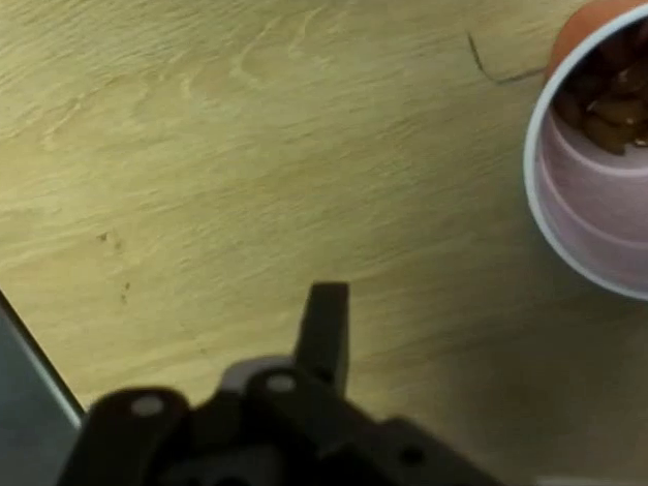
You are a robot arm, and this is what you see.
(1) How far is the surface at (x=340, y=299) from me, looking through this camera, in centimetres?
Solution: 15.0 centimetres.
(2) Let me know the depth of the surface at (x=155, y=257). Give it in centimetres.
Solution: 41.1 centimetres.
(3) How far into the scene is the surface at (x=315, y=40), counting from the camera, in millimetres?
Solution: 344 millimetres.
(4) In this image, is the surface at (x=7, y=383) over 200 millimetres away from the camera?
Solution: Yes.
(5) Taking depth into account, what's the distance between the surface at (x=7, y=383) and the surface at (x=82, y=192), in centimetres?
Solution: 14.6 centimetres.
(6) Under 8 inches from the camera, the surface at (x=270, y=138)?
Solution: No.
